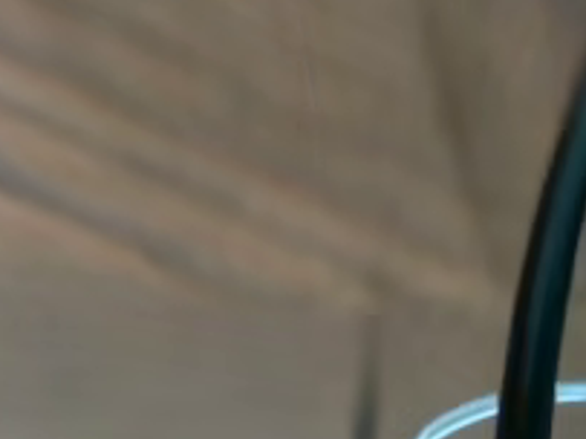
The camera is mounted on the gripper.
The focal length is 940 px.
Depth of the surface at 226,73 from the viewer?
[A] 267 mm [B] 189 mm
[A]
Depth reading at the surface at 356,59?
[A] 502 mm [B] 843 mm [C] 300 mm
[C]
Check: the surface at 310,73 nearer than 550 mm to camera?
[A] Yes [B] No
[A]
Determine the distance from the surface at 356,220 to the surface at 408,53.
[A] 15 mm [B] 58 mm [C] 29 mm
[B]
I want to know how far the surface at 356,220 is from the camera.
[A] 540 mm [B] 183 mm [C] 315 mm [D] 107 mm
[C]
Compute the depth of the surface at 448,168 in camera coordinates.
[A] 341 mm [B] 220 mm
[A]
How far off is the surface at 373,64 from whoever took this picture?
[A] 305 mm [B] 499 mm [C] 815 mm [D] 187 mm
[A]
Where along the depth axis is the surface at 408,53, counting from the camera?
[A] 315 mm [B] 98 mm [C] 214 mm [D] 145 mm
[A]
